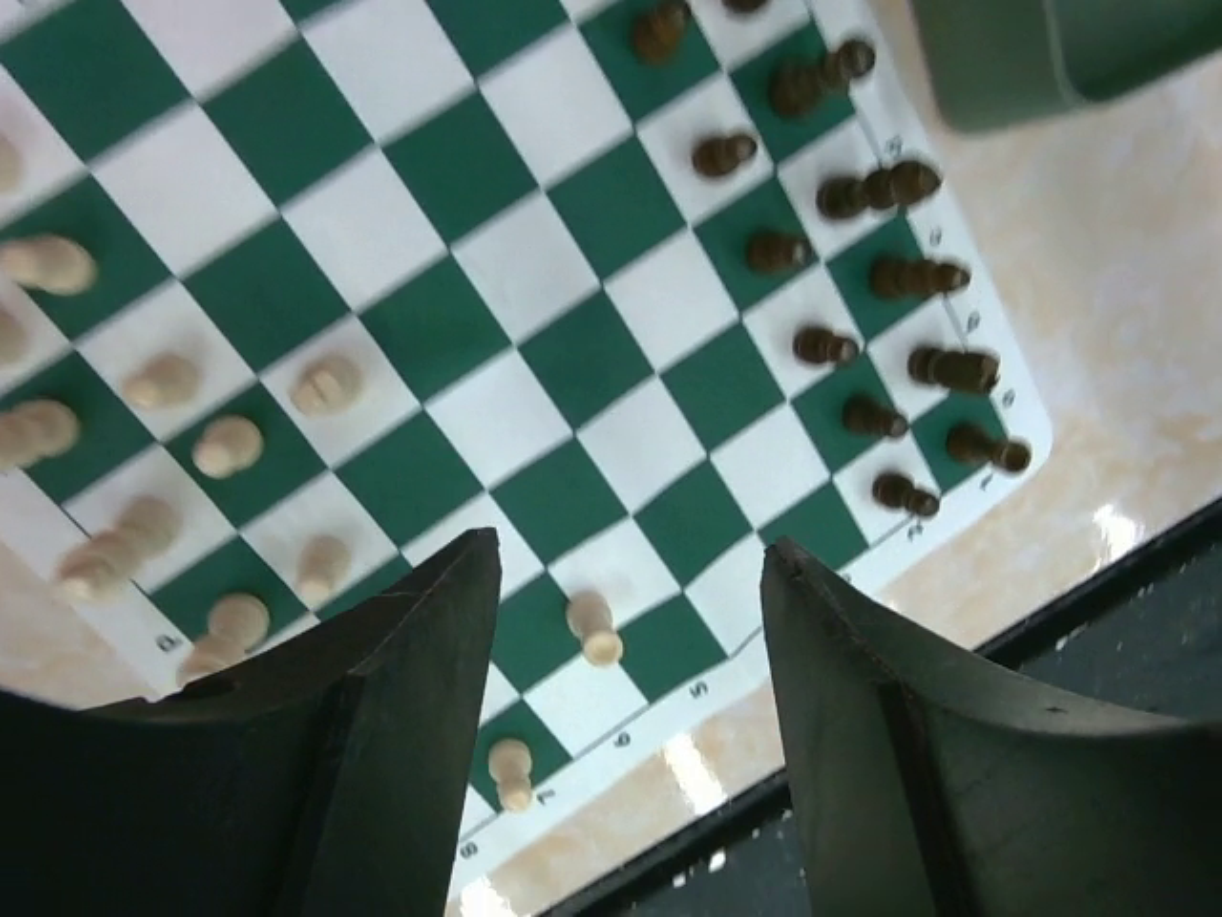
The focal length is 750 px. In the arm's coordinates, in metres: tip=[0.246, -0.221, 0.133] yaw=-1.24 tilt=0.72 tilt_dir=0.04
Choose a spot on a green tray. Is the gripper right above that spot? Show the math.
Green tray: at (1012, 62)
Where the gripper would land: (548, 451)
Gap right in the picture ≈ 0.143 m
Gap up in the picture ≈ 0.123 m
Picture right, in the arm's axes = (cos(yaw), sin(yaw)) = (cos(-1.24), sin(-1.24)) = (0.325, -0.946)
Picture up, in the arm's axes = (-sin(yaw), cos(yaw)) = (0.946, 0.325)
Move = gap right × picture right + gap up × picture up = 0.143 × (0.325, -0.946) + 0.123 × (0.946, 0.325) = (0.163, -0.095) m
New position = tip + move = (0.246, -0.221) + (0.163, -0.095) = (0.409, -0.316) m
Length of the move = √(0.163² + (-0.095)²) = 0.189 m
Lined up (within 0.02 m)? 0.189 ≥ 0.02, so no
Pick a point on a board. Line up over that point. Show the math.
Board: at (443, 191)
Where the gripper would land: (548, 451)
Gap right in the picture ≈ -0.032 m
Gap up in the picture ≈ 0.086 m
Picture right, in the arm's axes = (cos(yaw), sin(yaw)) = (cos(-1.24), sin(-1.24)) = (0.325, -0.946)
Picture up, in the arm's axes = (-sin(yaw), cos(yaw)) = (0.946, 0.325)
Move = gap right × picture right + gap up × picture up = -0.032 × (0.325, -0.946) + 0.086 × (0.946, 0.325) = (0.071, 0.058) m
New position = tip + move = (0.246, -0.221) + (0.071, 0.058) = (0.317, -0.163) m
Length of the move = √(0.071² + 0.058²) = 0.092 m
Lined up to begin with (within 0.02 m)? 0.092 ≥ 0.02, so no
